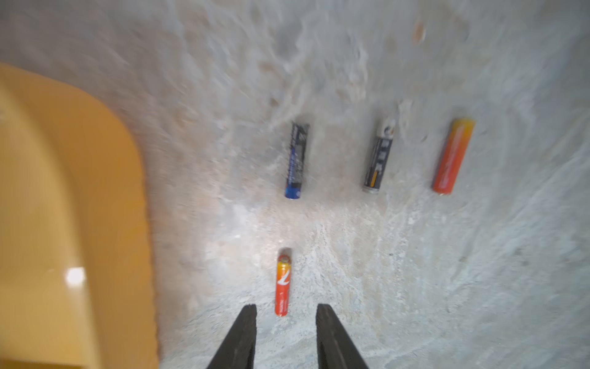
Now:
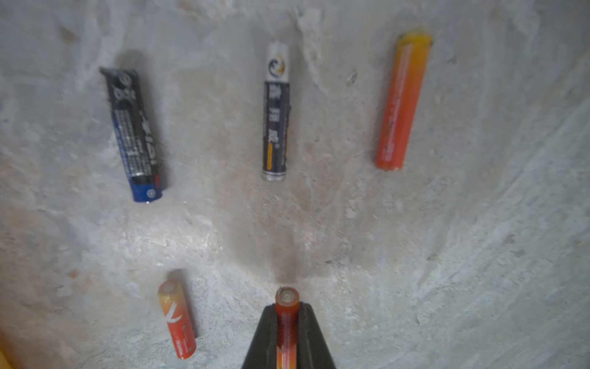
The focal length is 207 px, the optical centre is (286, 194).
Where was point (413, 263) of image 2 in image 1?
[449, 263]
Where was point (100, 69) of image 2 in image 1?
[293, 123]
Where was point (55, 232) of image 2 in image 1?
[221, 213]
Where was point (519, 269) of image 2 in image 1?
[525, 276]
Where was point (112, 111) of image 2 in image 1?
[293, 145]
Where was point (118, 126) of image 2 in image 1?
[294, 154]
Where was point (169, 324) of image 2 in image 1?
[279, 286]
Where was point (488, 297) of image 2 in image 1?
[502, 296]
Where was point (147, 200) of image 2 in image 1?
[293, 198]
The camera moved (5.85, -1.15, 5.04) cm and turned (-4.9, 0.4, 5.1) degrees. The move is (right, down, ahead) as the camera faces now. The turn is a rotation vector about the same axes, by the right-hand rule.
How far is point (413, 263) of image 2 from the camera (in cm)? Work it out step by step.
Same point in image 1: (449, 263)
Lens distortion: small
Without the rotation = (449, 263) rotated by (4.9, -0.4, -5.1) degrees = (448, 229)
Shift in x = 448 - 413 = 35 px
Pixels from centre = 448 - 286 = 162 px
Depth = (focal length * move right - pixels from centre * move ahead) / shift = (207 * 5.85 - 162 * 5.04) / 35 = (1210.95 - 816.48) / 35 = 394.47 / 35 = 11.3 cm
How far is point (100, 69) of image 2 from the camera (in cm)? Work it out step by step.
Same point in image 1: (293, 123)
Lens distortion: small, but non-square pixels can throw off triangulation
Depth ~ 6.6 cm
